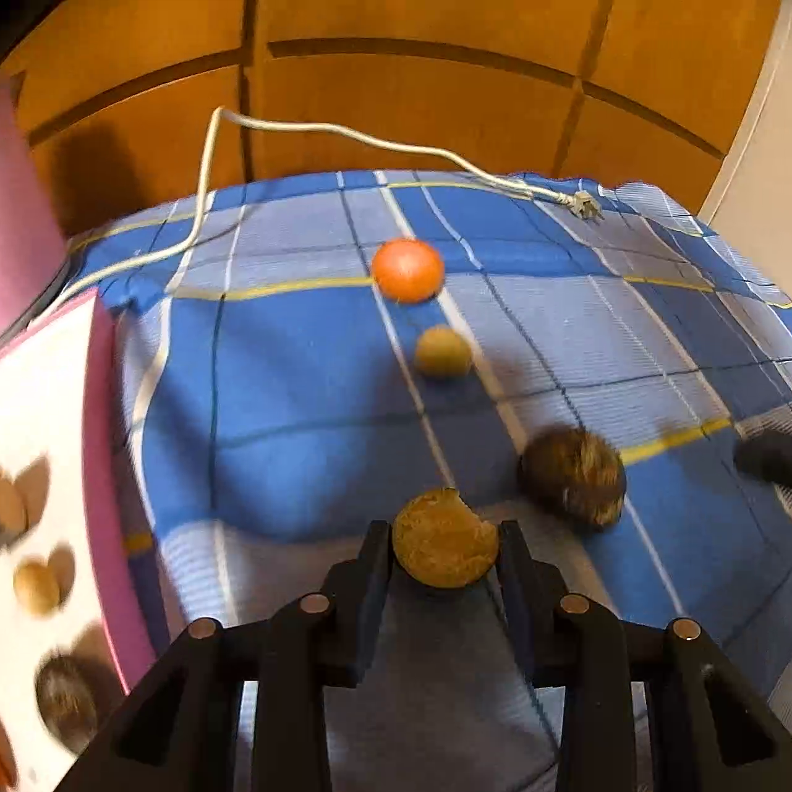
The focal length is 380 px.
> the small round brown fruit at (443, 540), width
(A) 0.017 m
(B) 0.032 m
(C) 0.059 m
(B) 0.032 m
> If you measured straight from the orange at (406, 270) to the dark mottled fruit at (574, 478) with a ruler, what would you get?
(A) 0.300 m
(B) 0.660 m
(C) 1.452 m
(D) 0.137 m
(D) 0.137 m
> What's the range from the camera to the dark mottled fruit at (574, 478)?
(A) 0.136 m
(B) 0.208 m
(A) 0.136 m
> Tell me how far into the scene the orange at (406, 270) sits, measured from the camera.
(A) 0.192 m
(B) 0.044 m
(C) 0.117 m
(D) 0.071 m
(A) 0.192 m
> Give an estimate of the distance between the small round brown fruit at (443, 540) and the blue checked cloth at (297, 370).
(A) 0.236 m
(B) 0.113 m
(B) 0.113 m
